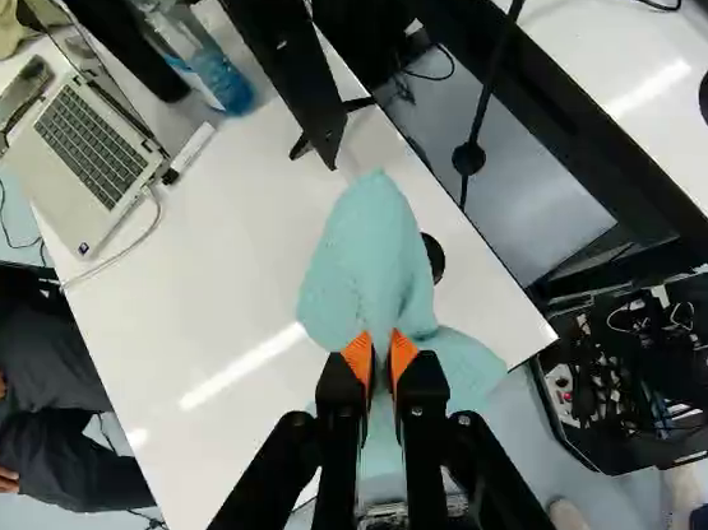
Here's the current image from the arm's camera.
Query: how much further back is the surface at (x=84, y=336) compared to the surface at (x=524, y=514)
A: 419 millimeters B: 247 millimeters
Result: A
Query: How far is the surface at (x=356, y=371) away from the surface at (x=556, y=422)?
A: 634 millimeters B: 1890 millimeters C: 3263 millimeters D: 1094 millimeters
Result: D
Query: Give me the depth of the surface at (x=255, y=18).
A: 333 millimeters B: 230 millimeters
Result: B
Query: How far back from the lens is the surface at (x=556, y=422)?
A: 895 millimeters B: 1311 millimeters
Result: A
